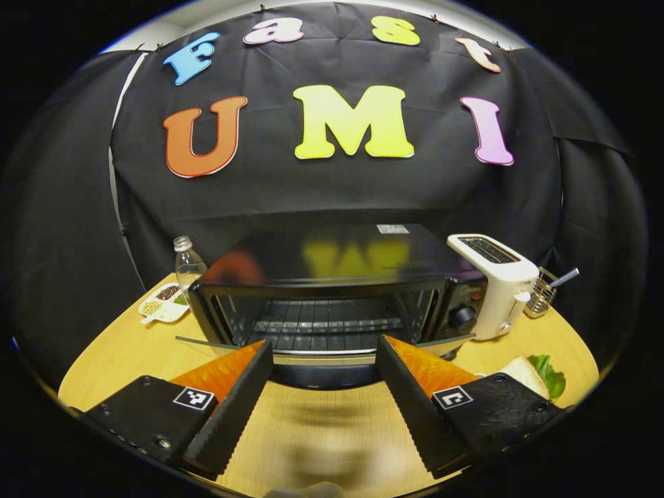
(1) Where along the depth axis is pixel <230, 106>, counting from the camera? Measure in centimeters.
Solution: In camera coordinates, pixel <230, 106> has a depth of 48.1 cm.
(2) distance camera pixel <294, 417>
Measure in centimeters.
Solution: Looking through the camera, pixel <294, 417> is about 19.5 cm away.
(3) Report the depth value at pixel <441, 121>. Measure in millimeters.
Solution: The depth of pixel <441, 121> is 504 mm.
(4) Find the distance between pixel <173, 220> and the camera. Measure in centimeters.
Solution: Measured from the camera, pixel <173, 220> is 57.5 cm away.
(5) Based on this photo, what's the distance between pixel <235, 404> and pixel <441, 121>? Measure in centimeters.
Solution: The segment joining pixel <235, 404> and pixel <441, 121> has a length of 77.4 cm.
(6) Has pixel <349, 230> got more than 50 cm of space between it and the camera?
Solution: nope
